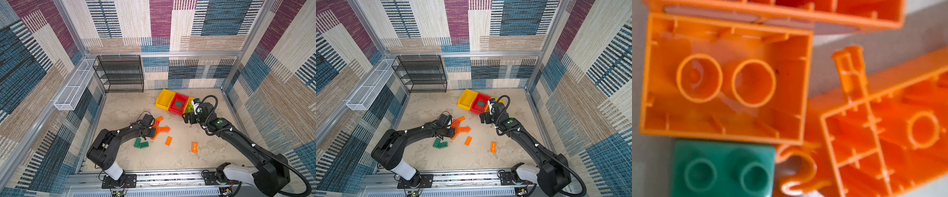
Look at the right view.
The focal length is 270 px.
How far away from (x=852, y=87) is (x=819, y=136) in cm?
1.8

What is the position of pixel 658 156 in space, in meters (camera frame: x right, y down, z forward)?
(-0.046, 0.020, 0.088)

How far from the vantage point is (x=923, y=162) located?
0.110 meters

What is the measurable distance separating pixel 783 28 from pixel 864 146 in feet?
0.146

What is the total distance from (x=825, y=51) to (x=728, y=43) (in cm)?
4.2

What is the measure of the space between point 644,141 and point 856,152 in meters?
0.069

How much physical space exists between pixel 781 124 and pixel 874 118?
3.3 centimetres

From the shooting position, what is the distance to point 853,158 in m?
0.094

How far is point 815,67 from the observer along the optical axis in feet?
0.366

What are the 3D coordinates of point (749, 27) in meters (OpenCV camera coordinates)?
(-0.011, -0.018, 0.072)

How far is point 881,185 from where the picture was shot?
0.328 ft

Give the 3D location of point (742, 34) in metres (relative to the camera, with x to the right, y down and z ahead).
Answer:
(-0.014, -0.018, 0.080)

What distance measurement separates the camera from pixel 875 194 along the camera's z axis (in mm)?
100

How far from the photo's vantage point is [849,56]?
0.300 feet

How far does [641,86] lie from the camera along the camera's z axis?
0.082 meters

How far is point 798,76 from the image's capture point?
0.276 ft

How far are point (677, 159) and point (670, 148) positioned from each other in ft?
0.054

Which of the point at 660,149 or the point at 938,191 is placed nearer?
the point at 660,149

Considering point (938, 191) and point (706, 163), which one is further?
point (938, 191)

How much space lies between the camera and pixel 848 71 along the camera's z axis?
93 mm
